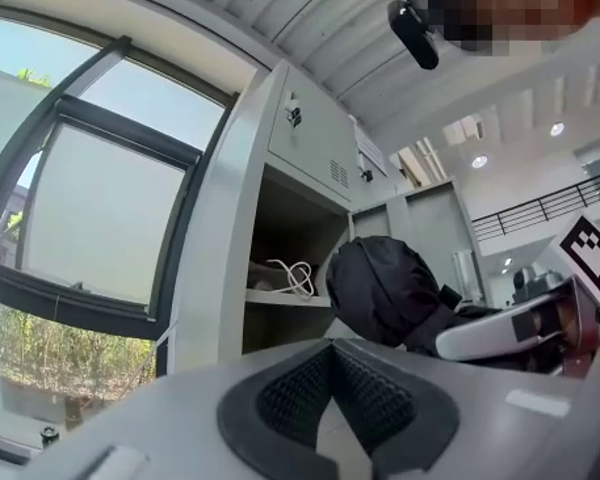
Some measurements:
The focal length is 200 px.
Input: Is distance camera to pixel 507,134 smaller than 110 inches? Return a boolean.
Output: false
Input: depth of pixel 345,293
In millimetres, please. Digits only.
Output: 176
